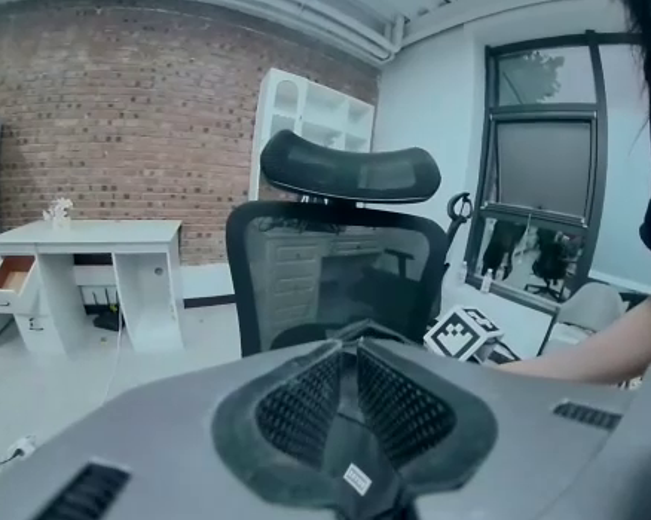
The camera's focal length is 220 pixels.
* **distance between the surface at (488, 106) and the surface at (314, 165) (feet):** 6.2
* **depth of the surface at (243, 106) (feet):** 4.8
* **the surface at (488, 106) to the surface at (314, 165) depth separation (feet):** 2.8
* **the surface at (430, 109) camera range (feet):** 5.0
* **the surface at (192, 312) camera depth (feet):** 5.5
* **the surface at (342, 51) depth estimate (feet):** 5.4
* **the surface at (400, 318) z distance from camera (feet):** 1.8
